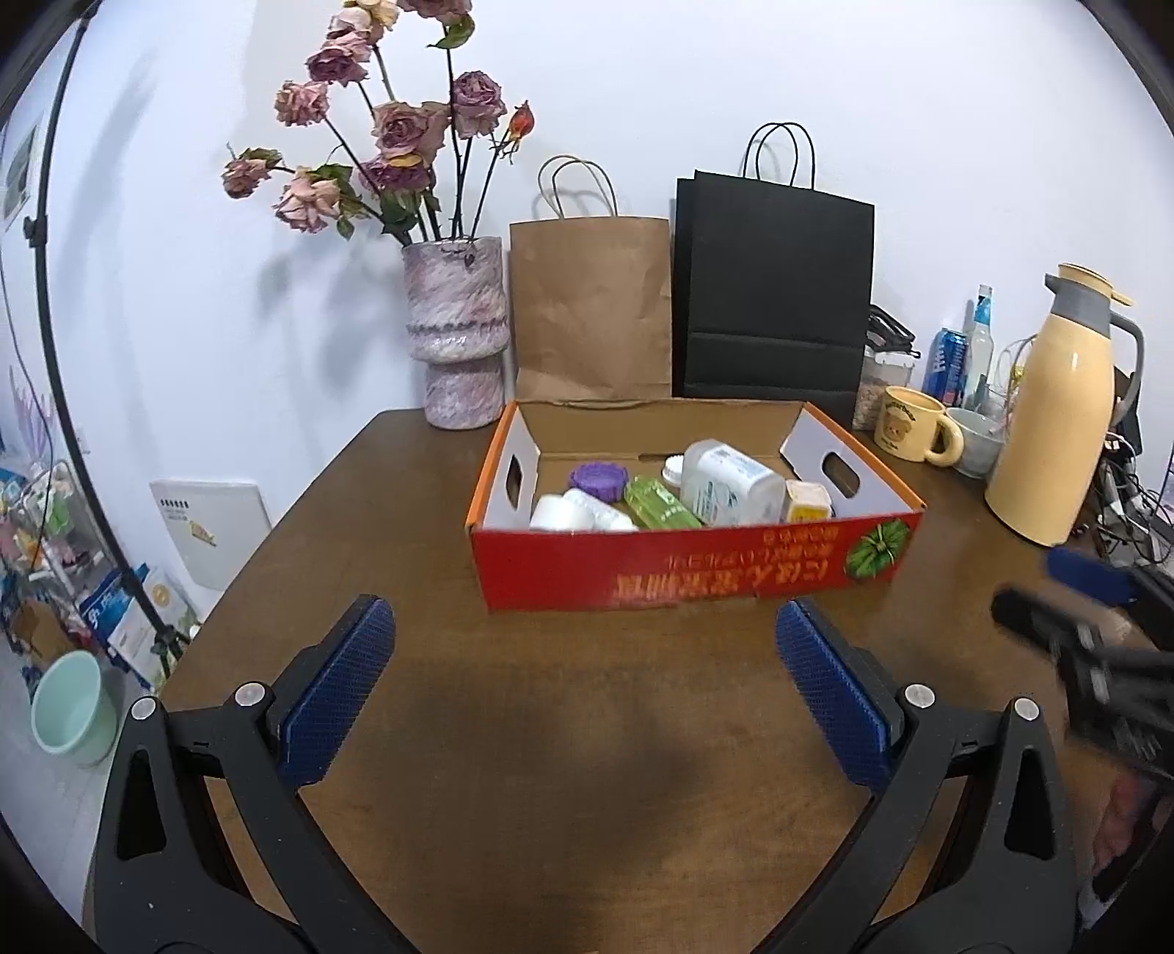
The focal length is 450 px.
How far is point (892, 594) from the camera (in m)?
0.286
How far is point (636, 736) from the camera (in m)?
0.208
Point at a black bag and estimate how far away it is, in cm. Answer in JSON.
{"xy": [772, 266], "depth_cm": 47.0}
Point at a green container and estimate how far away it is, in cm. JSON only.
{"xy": [654, 505], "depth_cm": 36.0}
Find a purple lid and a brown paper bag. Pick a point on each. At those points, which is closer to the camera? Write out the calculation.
Purple lid: pixel (596, 478), depth ≈ 40.7 cm
Brown paper bag: pixel (588, 282), depth ≈ 52.9 cm
Depths: 40.7 < 52.9
Closer to the camera: purple lid
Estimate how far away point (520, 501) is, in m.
0.372
